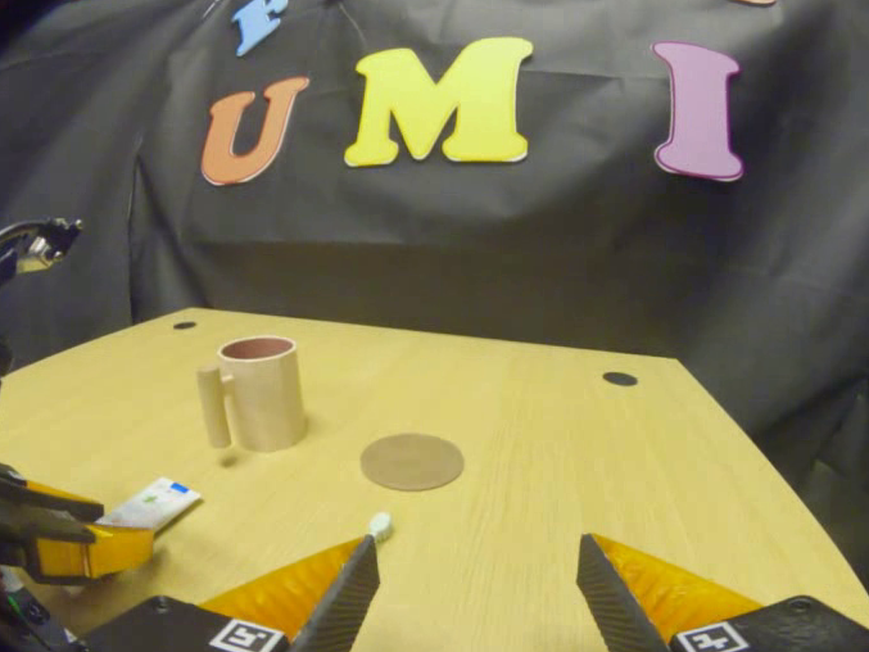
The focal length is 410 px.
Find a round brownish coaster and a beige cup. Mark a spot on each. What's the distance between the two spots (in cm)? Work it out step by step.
Round brownish coaster: at (410, 461), depth ≈ 35.2 cm
Beige cup: at (250, 384), depth ≈ 31.4 cm
Offset in the image plane ≈ 15.7 cm
Depth offset = 35.2 - 31.4 = 3.8 cm
Distance = sqrt(offset in the image plane^2 + depth offset^2) = sqrt(15.7^2 + 3.8^2) = 16.2 cm
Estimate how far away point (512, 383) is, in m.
0.565
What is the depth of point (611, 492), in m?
0.324
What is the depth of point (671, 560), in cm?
23.6
